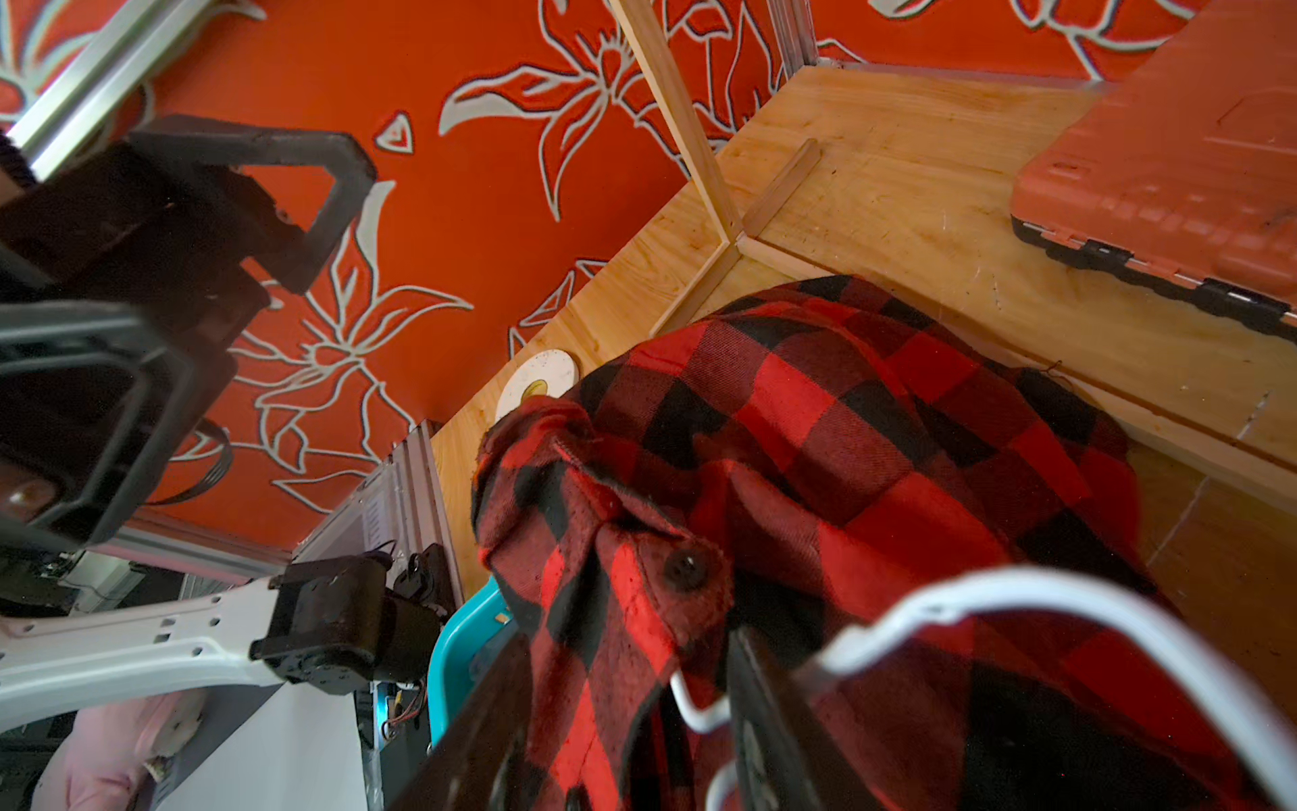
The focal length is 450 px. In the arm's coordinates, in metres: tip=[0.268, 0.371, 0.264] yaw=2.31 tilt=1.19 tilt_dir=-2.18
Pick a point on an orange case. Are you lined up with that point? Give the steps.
Orange case: pixel (1159, 192)
Spot straight below the gripper: (841, 737)
Offset right in the image: about 0.248 m
Offset up in the image: about 0.231 m
Image right, in the arm's axes = (cos(yaw), sin(yaw)) = (cos(2.31), sin(2.31)) = (-0.674, 0.739)
Image up, in the arm's axes = (-sin(yaw), cos(yaw)) = (-0.739, -0.674)
Move = offset right * image right + offset up * image up = 0.248 * (-0.674, 0.739) + 0.231 * (-0.739, -0.674) = (-0.338, 0.028) m
Goal = tip + move = (0.268, 0.371) + (-0.338, 0.028) = (-0.070, 0.399) m
Distance to move = sqrt((-0.338)^2 + 0.028^2) = 0.339 m
Lined up (within 0.02 m)? 0.339 >= 0.02, so no
